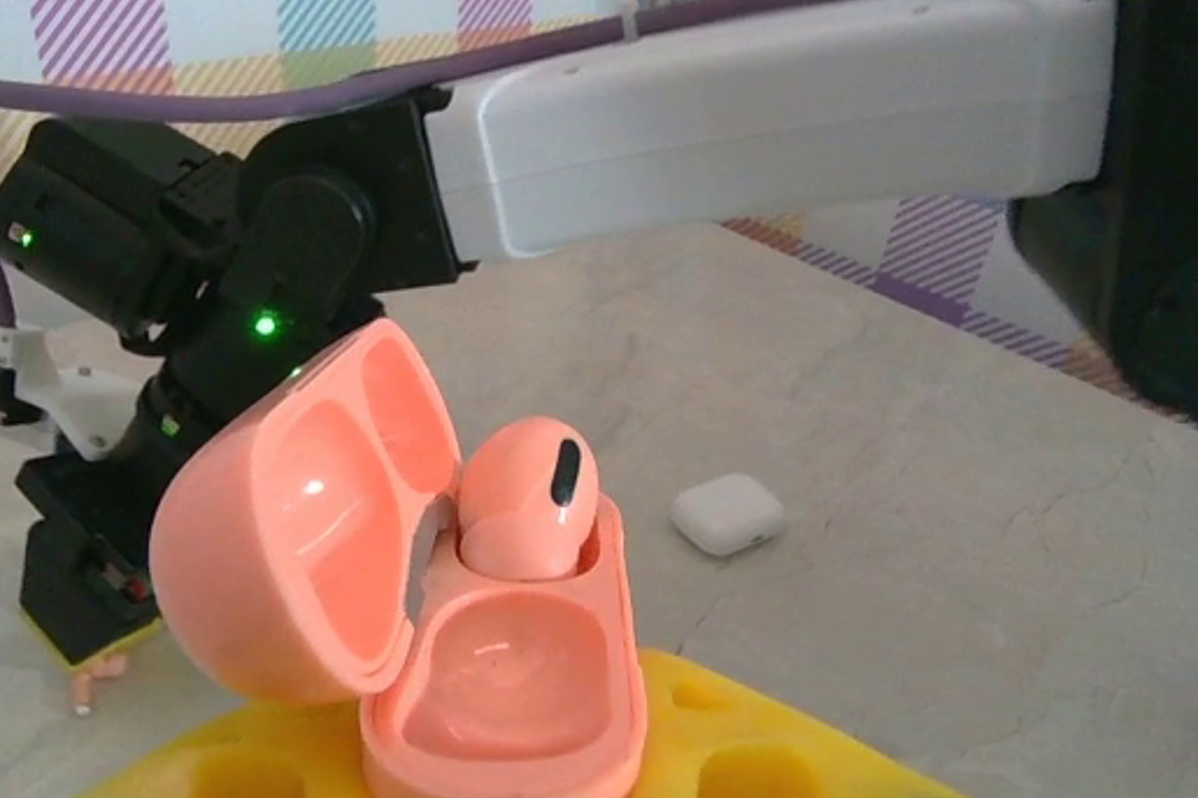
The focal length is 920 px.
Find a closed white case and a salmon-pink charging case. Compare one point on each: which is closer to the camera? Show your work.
Closed white case: pixel (731, 515), depth ≈ 49.2 cm
Salmon-pink charging case: pixel (510, 743), depth ≈ 6.5 cm
Compare the depths: 6.5 < 49.2
Answer: salmon-pink charging case
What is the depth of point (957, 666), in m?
0.43
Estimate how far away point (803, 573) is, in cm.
48.1
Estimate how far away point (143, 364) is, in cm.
61.4
